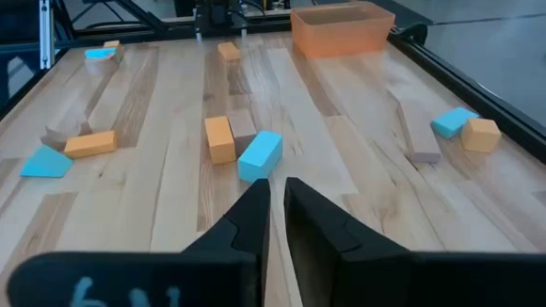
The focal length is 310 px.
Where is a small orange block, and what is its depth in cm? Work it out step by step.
Location: (85, 146)
Endpoints: (65, 149), (115, 140)
Size in the image = √((115 - 65)² + (149 - 140)²) = 51 px
Real size ≈ 6.3 cm
Depth = focal length × real size / size in the image = 310 × 6.3 / 51 = 38.3 cm
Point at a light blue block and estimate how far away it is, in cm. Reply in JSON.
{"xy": [448, 123], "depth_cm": 40.0}
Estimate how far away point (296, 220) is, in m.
0.091
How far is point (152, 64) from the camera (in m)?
0.623
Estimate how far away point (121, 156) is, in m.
0.397
